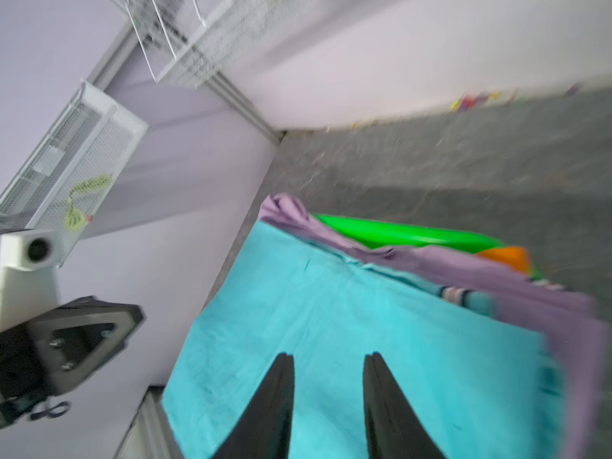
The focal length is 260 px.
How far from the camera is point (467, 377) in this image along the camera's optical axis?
0.426 ft

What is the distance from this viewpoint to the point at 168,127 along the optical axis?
0.614m

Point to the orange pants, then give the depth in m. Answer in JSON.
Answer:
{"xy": [507, 254], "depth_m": 0.173}

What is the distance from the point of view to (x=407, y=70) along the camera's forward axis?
37.6 cm

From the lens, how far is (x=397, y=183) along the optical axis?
399 millimetres

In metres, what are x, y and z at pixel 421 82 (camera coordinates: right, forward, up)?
(0.178, 0.379, 0.210)

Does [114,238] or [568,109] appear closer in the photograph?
[568,109]

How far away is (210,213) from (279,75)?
363mm

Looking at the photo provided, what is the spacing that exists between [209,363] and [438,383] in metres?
0.251

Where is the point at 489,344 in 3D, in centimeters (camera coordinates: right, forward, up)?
(9.5, 12.7, -5.6)

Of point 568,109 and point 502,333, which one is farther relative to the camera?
point 568,109

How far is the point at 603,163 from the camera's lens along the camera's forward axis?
23.6 centimetres

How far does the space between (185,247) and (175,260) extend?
3.6cm

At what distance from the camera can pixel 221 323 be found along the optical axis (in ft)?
1.067

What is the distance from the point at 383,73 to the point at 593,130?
27.1cm

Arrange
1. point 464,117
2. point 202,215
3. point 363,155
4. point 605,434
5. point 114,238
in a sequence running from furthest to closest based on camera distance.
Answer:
point 202,215 → point 114,238 → point 363,155 → point 464,117 → point 605,434

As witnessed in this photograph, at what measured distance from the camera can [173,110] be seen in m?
0.612

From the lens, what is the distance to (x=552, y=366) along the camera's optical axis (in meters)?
0.117
